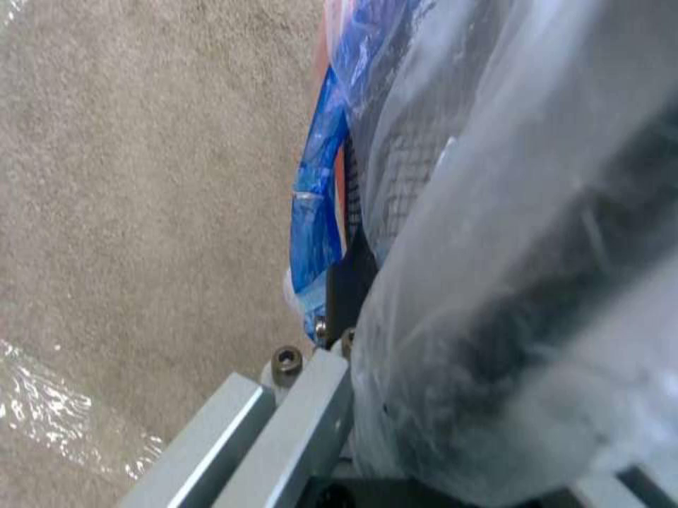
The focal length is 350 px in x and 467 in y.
what is distance of the surface at (x=256, y=235) to the camera
[inches] A rough figure will do. Spell it out.

fourteen inches

The surface at (x=224, y=432) and the surface at (x=55, y=300): which of them is farther from the lens?

the surface at (x=55, y=300)

What's the camera depth reading for the surface at (x=202, y=109) (inches)? A rough figure will do. Spell it out.

thirteen inches

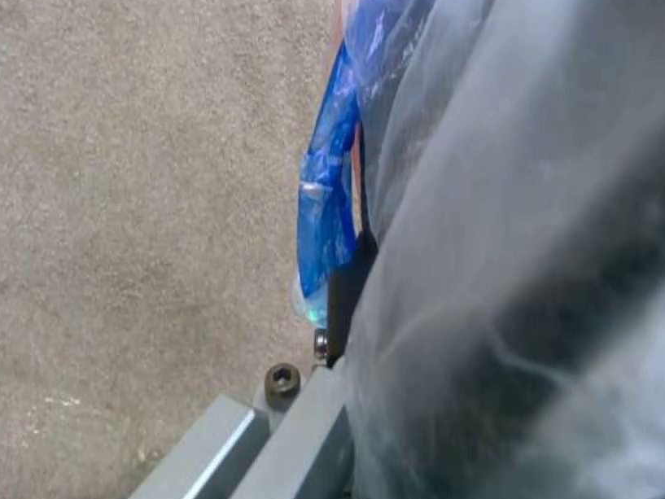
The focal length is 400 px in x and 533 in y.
what is distance of the surface at (x=84, y=88) to the camera
[inches] A rough figure will do. Spell it out.

thirteen inches

The surface at (x=14, y=386) and the surface at (x=522, y=470): which of them is farther from the lens?

the surface at (x=14, y=386)

What's the camera depth reading for the surface at (x=194, y=46) (inches)? A rough figure will do. Spell it out.

fourteen inches

